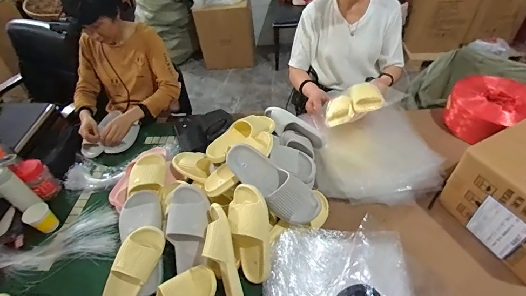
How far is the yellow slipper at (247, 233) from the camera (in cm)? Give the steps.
Edge pixels: (242, 183), (262, 282)
Real size across the line of sight ~ 26.2 cm
Size in pixels = sqrt((262 - 242)**2 + (282 - 183)**2) = 101 px
Focal length ~ 300 px
Distance = focal length * real size / size in pixels = 300 * 26.2 / 101 = 77.8 cm
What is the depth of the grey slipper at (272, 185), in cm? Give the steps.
Edge pixels: (228, 150), (314, 218)
Real size across the line of sight ~ 29.6 cm
Size in pixels = sqrt((314 - 228)**2 + (218 - 150)**2) = 110 px
Distance = focal length * real size / size in pixels = 300 * 29.6 / 110 = 80.7 cm
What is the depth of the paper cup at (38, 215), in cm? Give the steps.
Edge pixels: (30, 206), (50, 232)
Real size across the line of sight ~ 10.5 cm
Size in pixels = sqrt((50 - 30)**2 + (232 - 206)**2) = 33 px
Distance = focal length * real size / size in pixels = 300 * 10.5 / 33 = 95.5 cm
